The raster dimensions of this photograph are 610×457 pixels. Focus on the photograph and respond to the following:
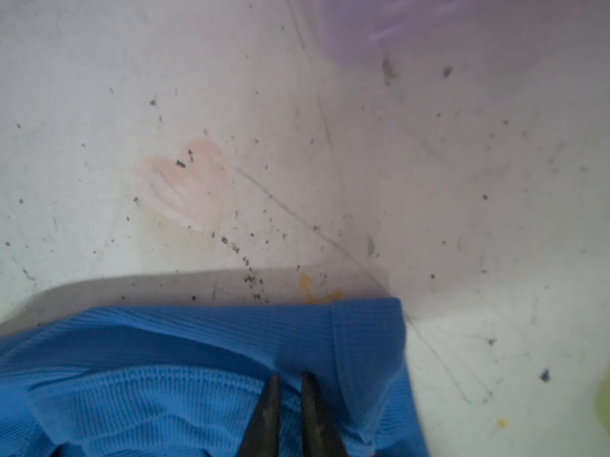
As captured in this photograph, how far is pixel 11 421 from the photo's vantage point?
11.5 cm

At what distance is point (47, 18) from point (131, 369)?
0.12m

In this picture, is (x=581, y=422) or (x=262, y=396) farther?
(x=581, y=422)

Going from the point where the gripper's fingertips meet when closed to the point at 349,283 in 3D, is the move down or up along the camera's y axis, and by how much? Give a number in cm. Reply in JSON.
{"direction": "up", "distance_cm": 3.4}

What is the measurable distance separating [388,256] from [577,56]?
75mm

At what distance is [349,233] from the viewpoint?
0.318ft

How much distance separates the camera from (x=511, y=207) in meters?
0.09

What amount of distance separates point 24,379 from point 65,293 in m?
0.04

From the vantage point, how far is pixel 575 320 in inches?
3.89

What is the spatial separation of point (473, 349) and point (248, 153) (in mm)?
113

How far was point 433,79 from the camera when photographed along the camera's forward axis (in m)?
0.08

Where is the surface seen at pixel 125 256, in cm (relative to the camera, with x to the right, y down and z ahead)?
(-7.8, 1.1, 10.6)

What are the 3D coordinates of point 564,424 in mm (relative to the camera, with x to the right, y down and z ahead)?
(108, 77, 110)

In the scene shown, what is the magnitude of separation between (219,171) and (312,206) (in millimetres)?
37

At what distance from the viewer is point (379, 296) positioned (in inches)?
4.02

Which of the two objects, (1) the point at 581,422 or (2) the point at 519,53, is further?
(1) the point at 581,422

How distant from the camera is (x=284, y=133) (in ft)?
0.30

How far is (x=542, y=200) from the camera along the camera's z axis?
9.0 centimetres

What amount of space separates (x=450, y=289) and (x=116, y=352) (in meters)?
0.14

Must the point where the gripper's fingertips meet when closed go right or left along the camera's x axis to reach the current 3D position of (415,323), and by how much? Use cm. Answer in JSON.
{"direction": "right", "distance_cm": 5.0}

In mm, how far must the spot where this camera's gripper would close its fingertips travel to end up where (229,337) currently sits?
28

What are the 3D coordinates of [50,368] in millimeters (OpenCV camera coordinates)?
(-108, 55, 100)

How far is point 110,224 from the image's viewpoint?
103 mm

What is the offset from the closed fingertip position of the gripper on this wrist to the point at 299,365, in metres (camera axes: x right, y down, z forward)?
(0.004, -0.009, -0.002)
